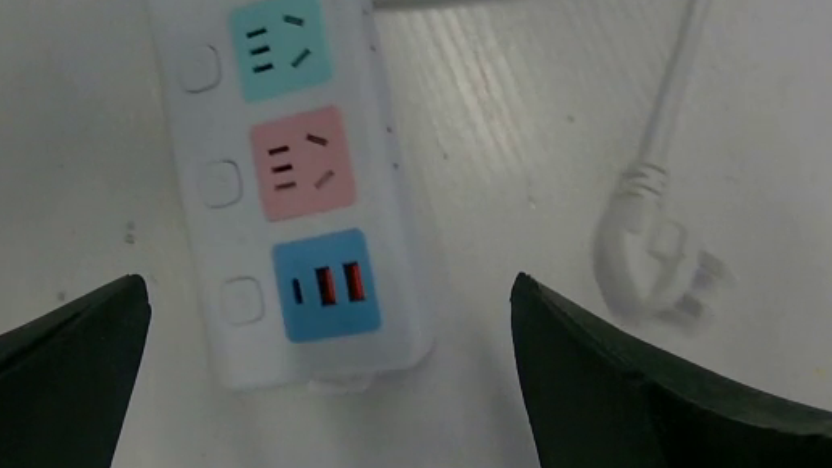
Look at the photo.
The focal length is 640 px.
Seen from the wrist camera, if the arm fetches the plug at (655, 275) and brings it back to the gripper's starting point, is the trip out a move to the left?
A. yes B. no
B.
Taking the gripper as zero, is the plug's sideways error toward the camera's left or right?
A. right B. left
A.
